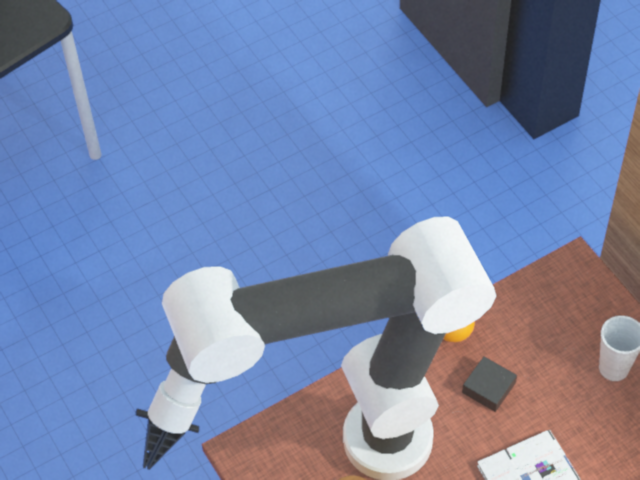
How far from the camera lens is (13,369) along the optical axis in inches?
125.46

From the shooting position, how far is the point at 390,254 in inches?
78.64

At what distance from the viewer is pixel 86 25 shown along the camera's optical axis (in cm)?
373.8

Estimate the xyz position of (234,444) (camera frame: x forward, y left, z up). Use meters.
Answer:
(2.338, 0.134, -0.322)

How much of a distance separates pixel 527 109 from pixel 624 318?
1200 millimetres

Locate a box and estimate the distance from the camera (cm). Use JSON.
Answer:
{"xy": [489, 384], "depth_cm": 235.3}

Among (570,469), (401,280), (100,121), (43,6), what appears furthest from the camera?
(100,121)

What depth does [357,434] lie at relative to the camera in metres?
2.30

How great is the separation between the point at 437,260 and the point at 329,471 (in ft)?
1.70

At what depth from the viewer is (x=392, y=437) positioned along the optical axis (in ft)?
7.33

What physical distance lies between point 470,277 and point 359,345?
0.988ft

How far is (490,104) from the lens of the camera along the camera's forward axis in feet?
11.64

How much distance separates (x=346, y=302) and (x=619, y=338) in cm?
61.2

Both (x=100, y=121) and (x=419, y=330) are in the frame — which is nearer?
(x=419, y=330)

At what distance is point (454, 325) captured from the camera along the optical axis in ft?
6.52

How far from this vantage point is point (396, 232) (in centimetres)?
336.0

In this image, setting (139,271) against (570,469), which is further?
(139,271)

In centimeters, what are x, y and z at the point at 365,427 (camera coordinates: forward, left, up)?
(225.5, -6.9, -28.4)
